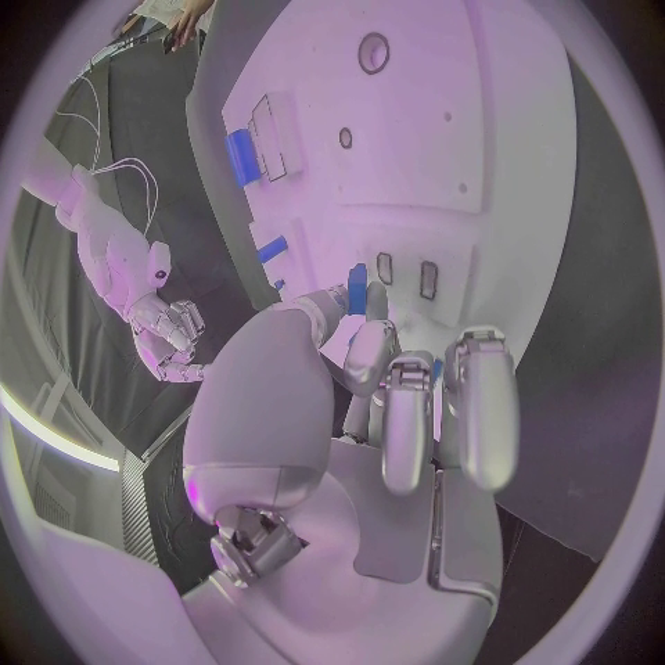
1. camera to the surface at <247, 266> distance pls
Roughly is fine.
It's about 507 mm away.
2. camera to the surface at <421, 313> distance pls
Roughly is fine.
It's about 138 mm away.
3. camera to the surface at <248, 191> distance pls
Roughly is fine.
It's about 260 mm away.
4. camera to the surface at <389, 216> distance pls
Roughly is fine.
It's about 121 mm away.
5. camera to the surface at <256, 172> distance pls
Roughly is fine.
It's about 198 mm away.
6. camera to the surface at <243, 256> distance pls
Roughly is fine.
It's about 487 mm away.
